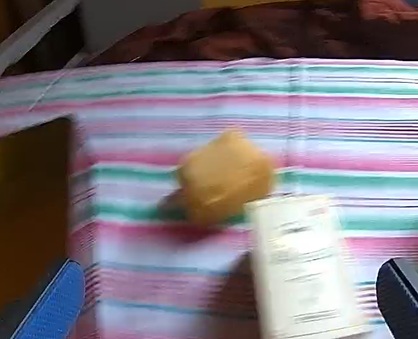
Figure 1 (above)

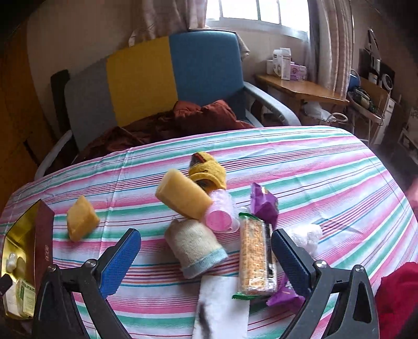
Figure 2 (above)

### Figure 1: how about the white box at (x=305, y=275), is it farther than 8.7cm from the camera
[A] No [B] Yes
B

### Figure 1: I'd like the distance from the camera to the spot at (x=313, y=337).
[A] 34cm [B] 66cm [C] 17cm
C

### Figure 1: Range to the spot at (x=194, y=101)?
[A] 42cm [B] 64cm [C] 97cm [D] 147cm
A

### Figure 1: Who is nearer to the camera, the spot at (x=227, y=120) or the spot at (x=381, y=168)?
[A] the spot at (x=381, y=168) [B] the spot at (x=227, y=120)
A

